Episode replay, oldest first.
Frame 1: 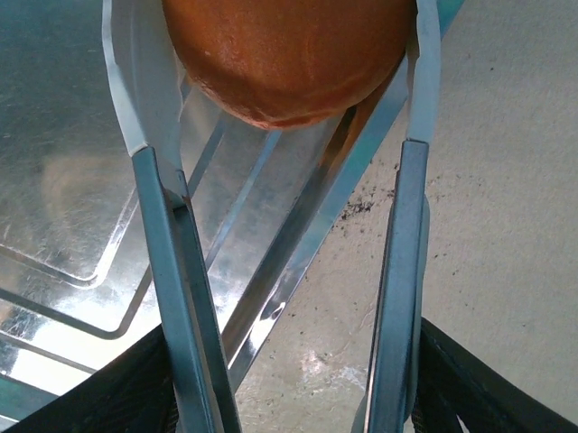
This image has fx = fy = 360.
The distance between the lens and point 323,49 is 10.9 centimeters.
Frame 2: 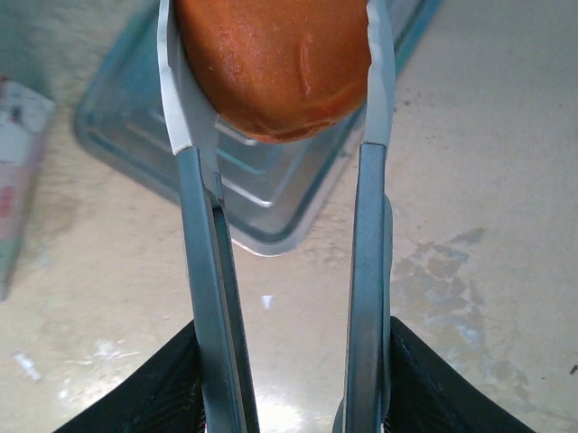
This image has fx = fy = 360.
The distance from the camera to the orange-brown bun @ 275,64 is 11.3 centimeters.
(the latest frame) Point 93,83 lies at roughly 35.7 centimeters from the camera.
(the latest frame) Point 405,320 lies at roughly 32.8 centimeters from the camera.
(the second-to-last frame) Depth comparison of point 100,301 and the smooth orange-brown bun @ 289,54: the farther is point 100,301.
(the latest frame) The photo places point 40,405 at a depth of 33.7 centimeters.
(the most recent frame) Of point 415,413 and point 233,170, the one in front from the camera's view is point 415,413.
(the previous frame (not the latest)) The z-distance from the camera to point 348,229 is 17.6 centimeters.
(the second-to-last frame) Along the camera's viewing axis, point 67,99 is 15.3 centimeters out.
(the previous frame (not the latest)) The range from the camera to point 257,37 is 10.9 centimeters.
